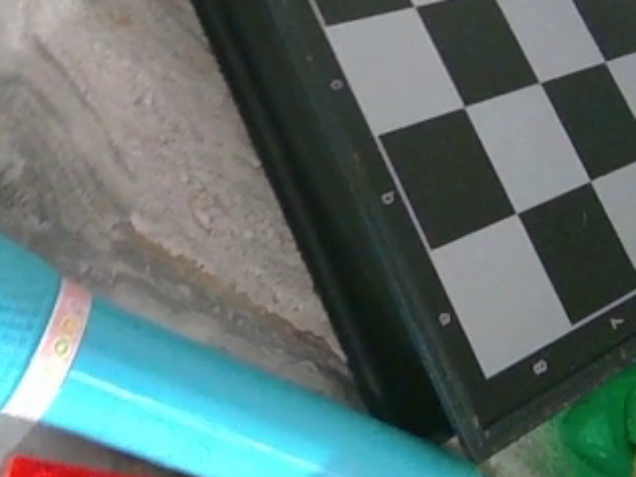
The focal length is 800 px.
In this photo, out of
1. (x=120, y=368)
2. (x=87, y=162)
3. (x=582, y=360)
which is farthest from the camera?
(x=582, y=360)

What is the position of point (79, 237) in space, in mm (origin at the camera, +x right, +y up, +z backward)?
(-74, 0, -239)

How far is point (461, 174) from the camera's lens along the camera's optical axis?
265 millimetres

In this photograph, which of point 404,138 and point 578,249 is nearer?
point 404,138

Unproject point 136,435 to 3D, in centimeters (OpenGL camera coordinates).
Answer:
(-4.7, -5.0, -20.4)

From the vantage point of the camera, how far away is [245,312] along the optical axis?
0.853ft

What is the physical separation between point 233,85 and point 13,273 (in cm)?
11.8

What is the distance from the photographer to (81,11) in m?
0.259

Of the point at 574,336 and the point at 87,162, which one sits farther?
the point at 574,336

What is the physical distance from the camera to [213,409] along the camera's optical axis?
210mm

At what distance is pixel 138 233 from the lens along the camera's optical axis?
0.249m

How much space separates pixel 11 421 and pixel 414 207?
13.4cm

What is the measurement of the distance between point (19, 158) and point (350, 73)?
0.355ft

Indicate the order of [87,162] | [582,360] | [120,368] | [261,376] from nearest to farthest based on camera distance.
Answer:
[120,368]
[261,376]
[87,162]
[582,360]

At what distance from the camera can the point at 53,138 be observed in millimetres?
243

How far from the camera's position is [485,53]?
0.286 metres

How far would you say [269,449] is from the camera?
21.7 centimetres

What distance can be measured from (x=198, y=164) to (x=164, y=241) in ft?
0.099

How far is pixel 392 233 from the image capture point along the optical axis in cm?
24.6

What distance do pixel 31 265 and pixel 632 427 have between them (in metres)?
0.190

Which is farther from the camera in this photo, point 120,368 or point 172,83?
point 172,83

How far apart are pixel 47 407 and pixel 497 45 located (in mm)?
198

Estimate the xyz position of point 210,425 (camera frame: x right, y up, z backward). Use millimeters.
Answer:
(-28, -48, -209)
